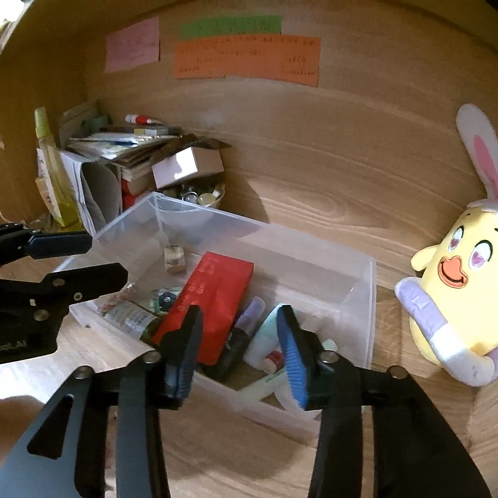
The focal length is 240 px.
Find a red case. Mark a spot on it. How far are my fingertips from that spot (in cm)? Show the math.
Where the fingertips would meet: pixel (239, 320), depth ≈ 12.9 cm
Red case: pixel (217, 284), depth ≈ 23.0 cm
Forward = object depth - fingertip depth = 23.0 - 12.9 = 10.1 cm
Right of the fingertips ≈ -2.1 cm
Down from the fingertips ≈ -0.8 cm
Straight-line distance = √(forward² + right² + down²) = √(10.1² + (-2.1)² + (-0.8)²) = 10.3 cm
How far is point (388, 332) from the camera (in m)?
0.222
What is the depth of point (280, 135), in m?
0.271
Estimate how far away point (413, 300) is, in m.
0.173
